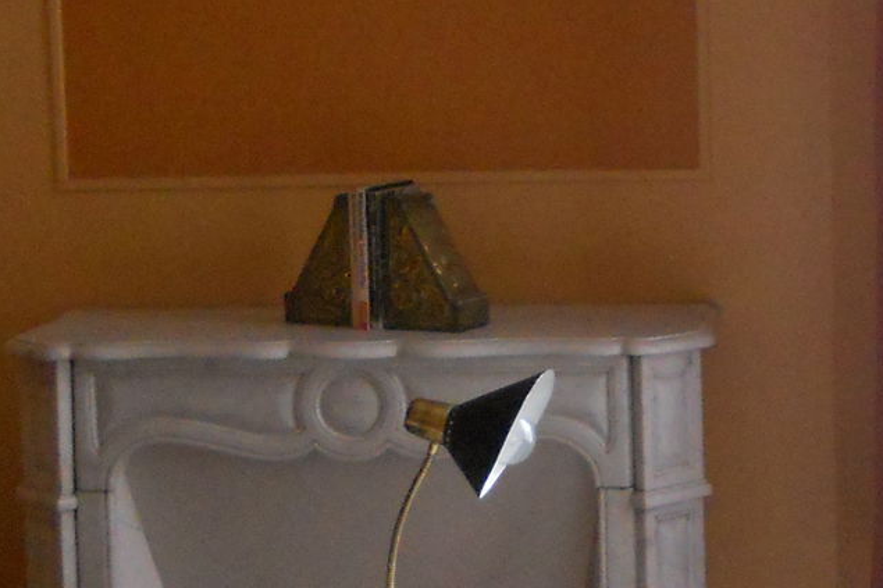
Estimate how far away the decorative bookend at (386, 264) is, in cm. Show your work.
Opposite edges: (284, 299), (488, 300)
Real size ≈ 26.8 cm
Size in the image = sqrt((488 - 284)^2 + (300 - 299)^2) = 204 px
Focal length ≈ 2310 px
Distance = focal length * real size / size in the image = 2310 * 26.8 / 204 = 303.5 cm
